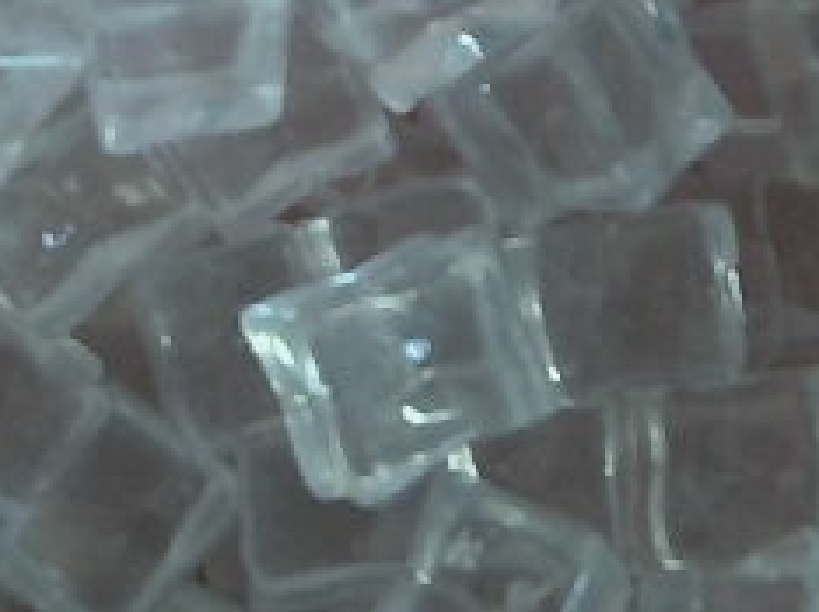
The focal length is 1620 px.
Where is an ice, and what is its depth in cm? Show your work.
Location: (379, 365)
Endpoints: (280, 418), (542, 309)
Apparent span = sqrt((542 - 280)^2 + (418 - 309)^2) = 284 px
True span: about 3.0 cm
Distance = focal length * true span / apparent span = 1620 * 3.0 / 284 = 17.1 cm
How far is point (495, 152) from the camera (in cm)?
17.6
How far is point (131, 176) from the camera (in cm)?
17.3
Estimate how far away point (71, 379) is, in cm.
17.6
